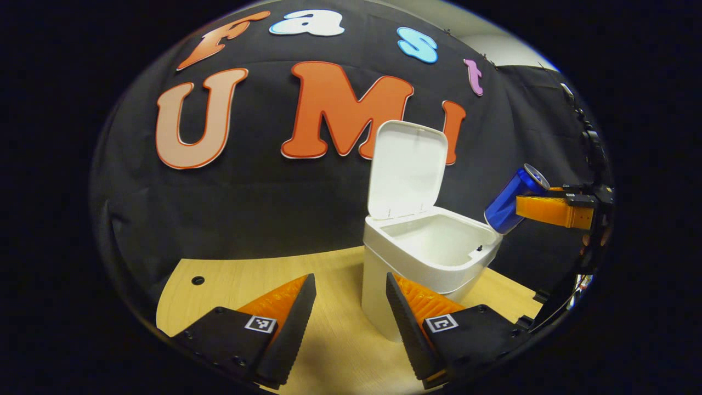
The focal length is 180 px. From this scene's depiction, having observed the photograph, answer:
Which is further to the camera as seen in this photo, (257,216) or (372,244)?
(257,216)

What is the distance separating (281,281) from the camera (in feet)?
1.589

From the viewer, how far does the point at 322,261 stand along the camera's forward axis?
60.7 cm

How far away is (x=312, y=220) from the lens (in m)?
0.533

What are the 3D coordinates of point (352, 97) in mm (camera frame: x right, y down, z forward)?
(5, -313, 393)

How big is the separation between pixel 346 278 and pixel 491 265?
0.794 metres

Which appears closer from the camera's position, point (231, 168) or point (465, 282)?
point (465, 282)

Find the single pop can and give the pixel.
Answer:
(513, 200)

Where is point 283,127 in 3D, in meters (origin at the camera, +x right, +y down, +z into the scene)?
(-0.162, -0.201, 0.369)

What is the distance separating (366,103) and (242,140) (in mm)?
340

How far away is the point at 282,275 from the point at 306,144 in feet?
1.553

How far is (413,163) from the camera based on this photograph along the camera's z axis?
12.59 inches

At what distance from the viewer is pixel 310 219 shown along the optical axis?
0.530 m

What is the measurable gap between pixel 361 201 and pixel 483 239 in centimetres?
38.6

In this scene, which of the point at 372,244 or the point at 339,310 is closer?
the point at 372,244

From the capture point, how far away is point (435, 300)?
0.091m

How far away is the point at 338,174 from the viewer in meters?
0.493

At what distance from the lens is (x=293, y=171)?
1.436 ft
